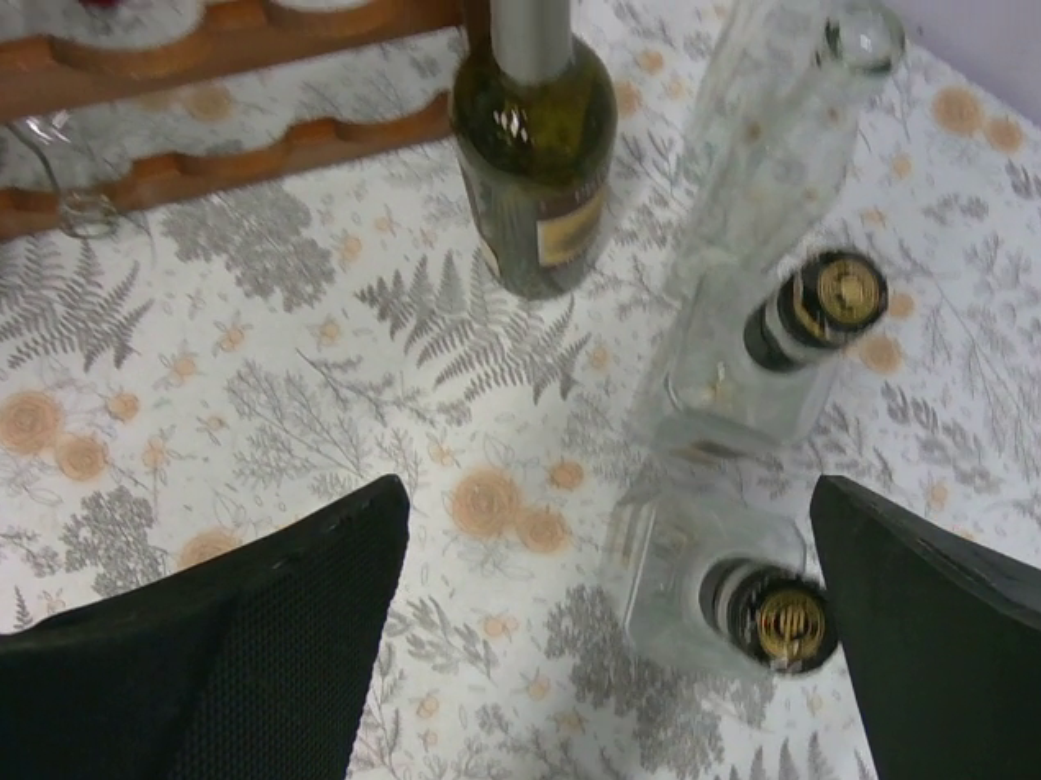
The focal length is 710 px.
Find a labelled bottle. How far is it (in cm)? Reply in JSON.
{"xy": [718, 602], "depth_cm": 21.5}
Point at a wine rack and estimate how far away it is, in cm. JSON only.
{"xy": [46, 74], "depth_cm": 32.7}
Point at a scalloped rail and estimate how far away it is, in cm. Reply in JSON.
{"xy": [4, 213], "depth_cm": 41.8}
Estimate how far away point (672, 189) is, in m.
0.503
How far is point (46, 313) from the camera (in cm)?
45.1
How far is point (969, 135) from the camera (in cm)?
53.2
